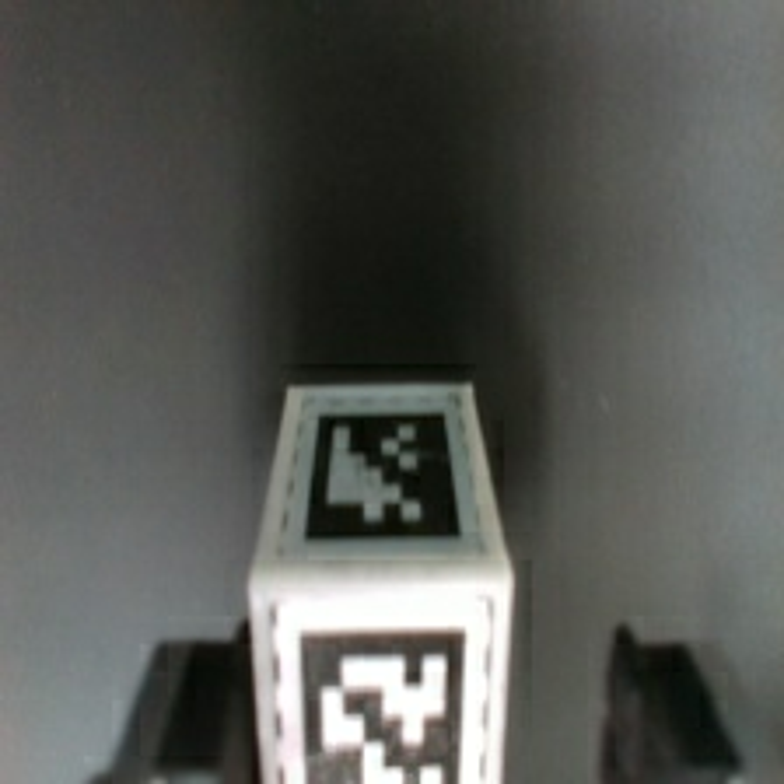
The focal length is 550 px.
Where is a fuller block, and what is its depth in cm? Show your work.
Pixel: (383, 575)
Opposite edges: (250, 584), (512, 584)
Size in pixels = 512 - 250 = 262 px
Real size ≈ 3.1 cm
Depth = focal length × real size / size in pixels = 550 × 3.1 / 262 = 6.5 cm
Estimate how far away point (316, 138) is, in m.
0.08
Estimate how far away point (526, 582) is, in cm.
10.2
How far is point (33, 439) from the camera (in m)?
0.09
